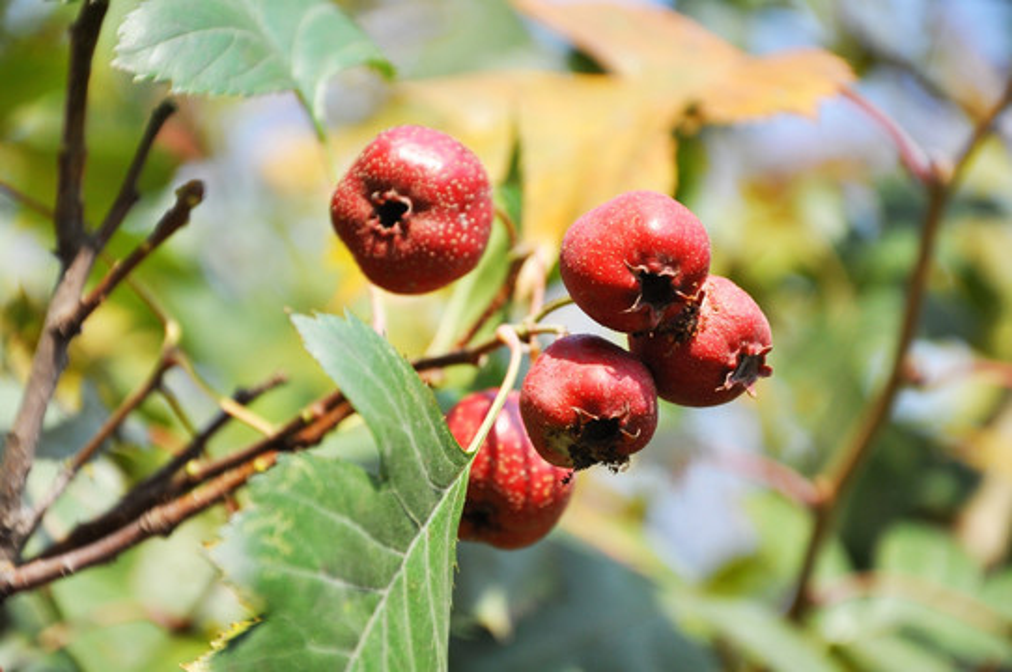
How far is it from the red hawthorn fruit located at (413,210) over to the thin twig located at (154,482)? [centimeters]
4.8 cm
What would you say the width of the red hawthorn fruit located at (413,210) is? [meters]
Around 0.021 m across.
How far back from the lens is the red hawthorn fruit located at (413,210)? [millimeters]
Maybe 210 mm.
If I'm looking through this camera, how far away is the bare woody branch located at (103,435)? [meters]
About 0.224 m from the camera.
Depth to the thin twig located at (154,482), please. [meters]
The camera is 0.216 m from the thin twig located at (154,482).
